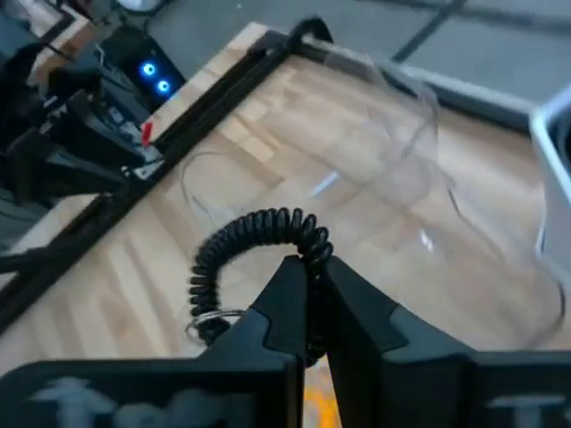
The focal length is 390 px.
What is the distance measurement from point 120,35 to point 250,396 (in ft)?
8.05

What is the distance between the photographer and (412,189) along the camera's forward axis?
42.6cm

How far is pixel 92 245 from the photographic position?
624mm

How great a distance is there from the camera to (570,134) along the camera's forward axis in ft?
0.81

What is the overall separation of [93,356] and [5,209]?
0.925ft

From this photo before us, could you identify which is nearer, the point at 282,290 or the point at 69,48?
the point at 282,290

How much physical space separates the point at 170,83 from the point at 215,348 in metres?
2.19

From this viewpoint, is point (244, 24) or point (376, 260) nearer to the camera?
point (376, 260)

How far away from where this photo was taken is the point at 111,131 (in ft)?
1.06

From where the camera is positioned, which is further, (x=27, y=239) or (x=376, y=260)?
(x=27, y=239)

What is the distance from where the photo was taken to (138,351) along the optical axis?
47.2cm

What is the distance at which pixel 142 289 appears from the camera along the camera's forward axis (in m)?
0.53

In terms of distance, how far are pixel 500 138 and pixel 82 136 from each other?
410 millimetres

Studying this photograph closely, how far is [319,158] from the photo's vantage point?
0.51 m

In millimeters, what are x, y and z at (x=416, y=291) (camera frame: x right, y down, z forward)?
(124, 73, 366)

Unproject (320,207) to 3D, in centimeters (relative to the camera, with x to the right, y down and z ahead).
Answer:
(4.2, -0.8, 46.7)

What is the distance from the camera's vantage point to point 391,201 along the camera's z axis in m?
0.43
